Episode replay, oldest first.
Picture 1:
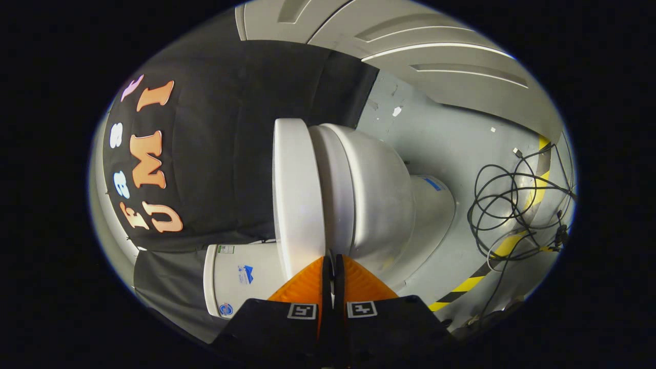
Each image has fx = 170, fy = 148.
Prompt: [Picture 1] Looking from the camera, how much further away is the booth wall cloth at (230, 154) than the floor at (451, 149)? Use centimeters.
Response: 50.1cm

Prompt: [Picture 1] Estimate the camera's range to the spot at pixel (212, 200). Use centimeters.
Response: 101.2cm

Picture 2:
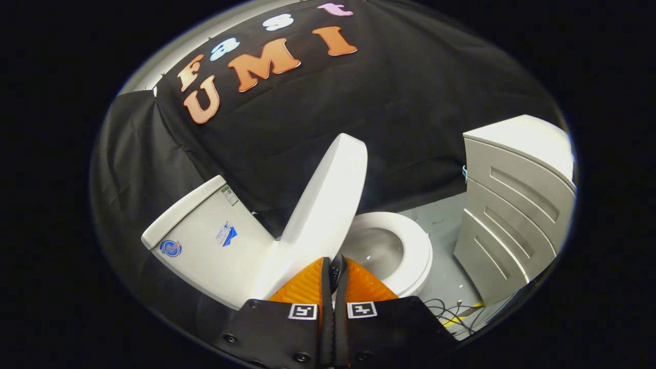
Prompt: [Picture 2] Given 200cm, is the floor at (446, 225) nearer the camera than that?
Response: yes

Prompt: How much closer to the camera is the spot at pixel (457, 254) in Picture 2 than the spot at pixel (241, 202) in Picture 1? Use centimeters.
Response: 62.8cm

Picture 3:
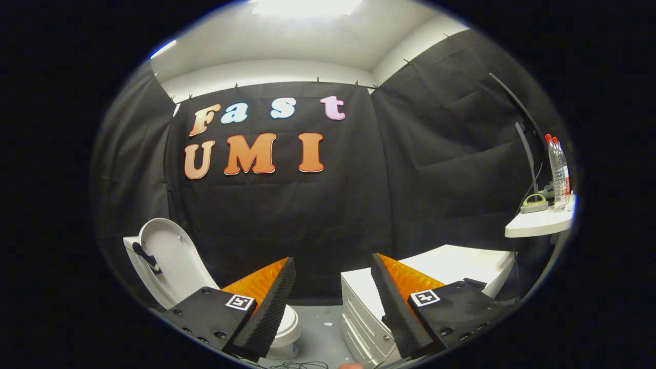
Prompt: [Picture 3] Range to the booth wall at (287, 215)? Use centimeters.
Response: 116.7cm

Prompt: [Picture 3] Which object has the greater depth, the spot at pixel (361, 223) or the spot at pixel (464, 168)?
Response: the spot at pixel (361, 223)

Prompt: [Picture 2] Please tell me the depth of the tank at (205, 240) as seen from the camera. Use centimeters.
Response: 33.9cm

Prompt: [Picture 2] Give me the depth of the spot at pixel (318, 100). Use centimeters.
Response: 85.0cm

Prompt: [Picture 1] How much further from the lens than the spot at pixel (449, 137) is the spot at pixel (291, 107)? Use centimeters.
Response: 50.7cm

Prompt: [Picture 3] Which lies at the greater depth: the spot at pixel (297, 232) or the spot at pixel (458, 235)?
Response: the spot at pixel (297, 232)

